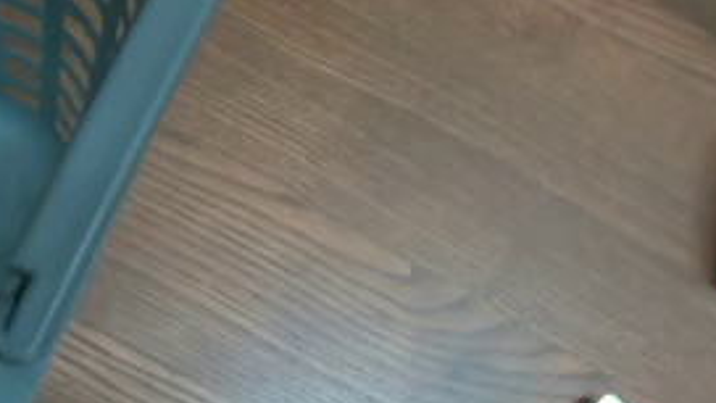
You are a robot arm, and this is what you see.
**Question:** How far away from the viewer does pixel x=130, y=396 sit?
**Answer:** About 44.2 cm.

**Question:** Is pixel x=103, y=254 in front of pixel x=501, y=96, as seen from the camera?
**Answer:** Yes.

**Question:** Range to pixel x=254, y=230?
**Answer:** About 48.9 cm.

